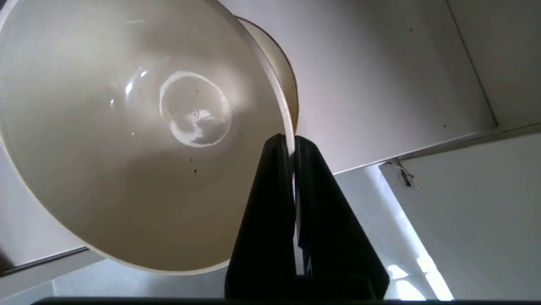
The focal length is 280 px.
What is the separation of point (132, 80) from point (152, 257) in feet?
0.38

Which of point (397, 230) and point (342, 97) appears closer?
point (342, 97)

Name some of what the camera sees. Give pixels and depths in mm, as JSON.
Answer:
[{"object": "bowl", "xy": [144, 135], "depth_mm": 198}]

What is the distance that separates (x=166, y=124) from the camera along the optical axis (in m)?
0.20

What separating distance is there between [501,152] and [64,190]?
10.78 inches

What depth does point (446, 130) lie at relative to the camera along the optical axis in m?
0.20

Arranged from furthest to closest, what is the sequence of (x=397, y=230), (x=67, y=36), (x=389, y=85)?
(x=397, y=230)
(x=389, y=85)
(x=67, y=36)

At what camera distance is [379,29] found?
0.705ft

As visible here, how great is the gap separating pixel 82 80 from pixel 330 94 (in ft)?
0.57

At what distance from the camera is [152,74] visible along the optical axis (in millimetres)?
188

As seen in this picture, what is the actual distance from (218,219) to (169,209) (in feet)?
0.12

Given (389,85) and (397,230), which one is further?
(397,230)

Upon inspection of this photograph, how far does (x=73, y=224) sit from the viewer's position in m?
0.16

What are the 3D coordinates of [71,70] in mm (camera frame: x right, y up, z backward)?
(-121, 50, -167)

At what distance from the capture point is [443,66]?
0.20 meters

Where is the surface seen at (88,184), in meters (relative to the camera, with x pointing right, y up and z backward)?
(-0.118, -0.021, -0.179)

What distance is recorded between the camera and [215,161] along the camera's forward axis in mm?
198

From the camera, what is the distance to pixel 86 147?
0.599ft
